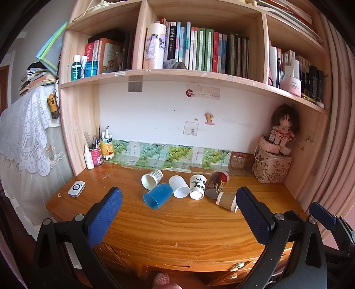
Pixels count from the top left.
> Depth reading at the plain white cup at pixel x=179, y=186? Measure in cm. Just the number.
50.8
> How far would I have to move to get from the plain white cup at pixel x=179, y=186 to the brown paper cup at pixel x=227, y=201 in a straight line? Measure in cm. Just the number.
19.2
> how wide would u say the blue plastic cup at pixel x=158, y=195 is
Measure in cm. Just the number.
6.7
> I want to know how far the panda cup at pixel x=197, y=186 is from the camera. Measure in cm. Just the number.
51.1
